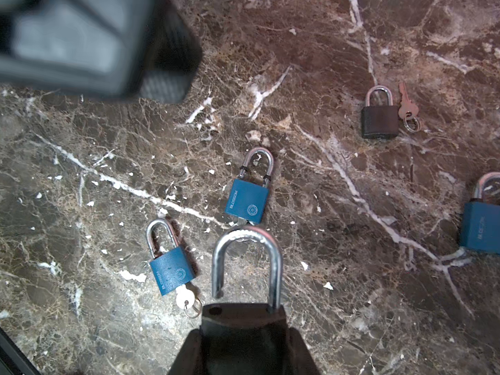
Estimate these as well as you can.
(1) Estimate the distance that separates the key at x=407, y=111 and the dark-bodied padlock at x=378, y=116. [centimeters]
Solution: About 3.3 cm.
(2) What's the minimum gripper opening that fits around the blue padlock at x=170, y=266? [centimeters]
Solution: 3.5 cm, roughly.
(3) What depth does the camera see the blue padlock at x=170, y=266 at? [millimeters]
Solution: Around 232 mm.
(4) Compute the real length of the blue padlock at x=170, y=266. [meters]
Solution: About 0.070 m.
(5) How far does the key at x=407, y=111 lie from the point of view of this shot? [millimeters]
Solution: Close to 233 mm.
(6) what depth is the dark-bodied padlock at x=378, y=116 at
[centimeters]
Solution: 22.8 cm.
